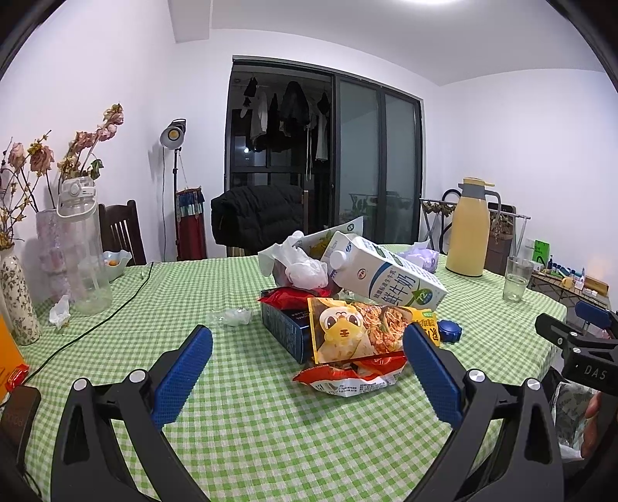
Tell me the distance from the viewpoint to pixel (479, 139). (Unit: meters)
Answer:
1.960 m
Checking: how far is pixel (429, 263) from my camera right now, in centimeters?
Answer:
59.9 cm
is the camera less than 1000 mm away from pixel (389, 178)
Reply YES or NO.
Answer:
NO
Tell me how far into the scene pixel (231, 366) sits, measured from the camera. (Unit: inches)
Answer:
11.0 in
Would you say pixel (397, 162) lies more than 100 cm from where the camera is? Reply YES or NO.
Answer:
YES
